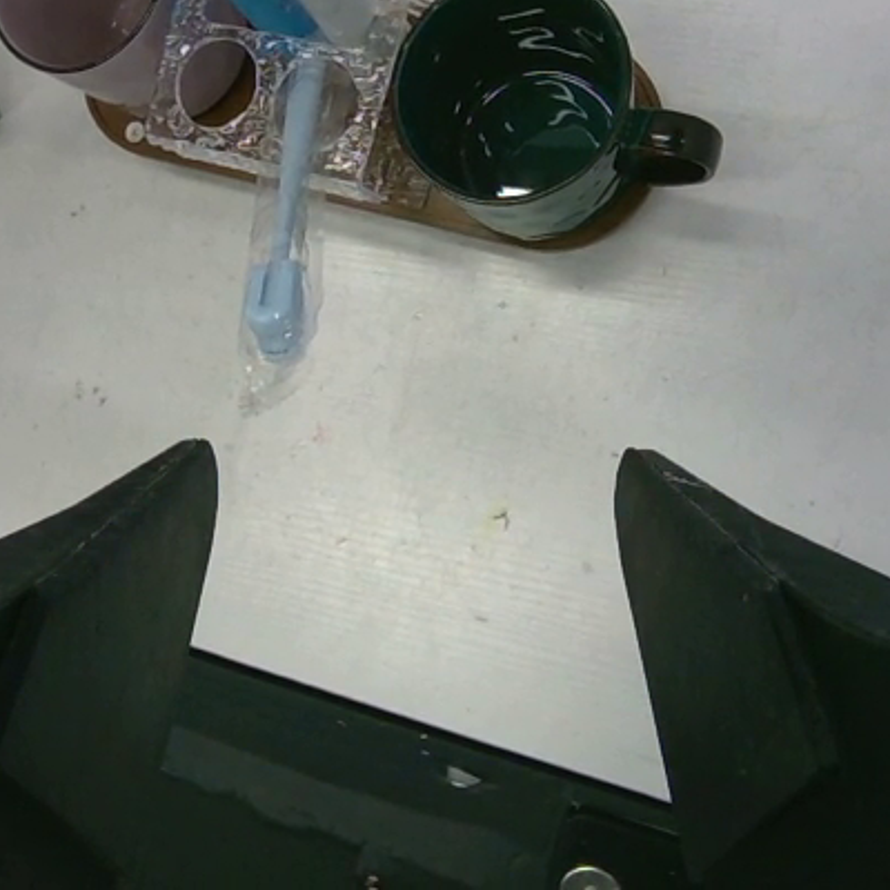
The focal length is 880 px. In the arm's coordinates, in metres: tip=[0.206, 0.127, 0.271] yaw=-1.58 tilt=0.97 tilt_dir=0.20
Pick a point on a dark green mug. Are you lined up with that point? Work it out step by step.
Dark green mug: at (515, 116)
Where the gripper would land if lowered straight down: (587, 436)
Gap right in the picture ≈ -0.026 m
Gap up in the picture ≈ 0.143 m
Picture right, in the arm's axes = (cos(yaw), sin(yaw)) = (cos(-1.58), sin(-1.58)) = (-0.009, -1.000)
Picture up, in the arm's axes = (-sin(yaw), cos(yaw)) = (1.000, -0.009)
Move = gap right * picture right + gap up * picture up = -0.026 * (-0.009, -1.000) + 0.143 * (1.000, -0.009) = (0.143, 0.025) m
New position = tip + move = (0.206, 0.127) + (0.143, 0.025) = (0.349, 0.152) m
Length of the move = sqrt(0.143^2 + 0.025^2) = 0.145 m
Lined up (within 0.02 m)? 0.145 >= 0.02, so no
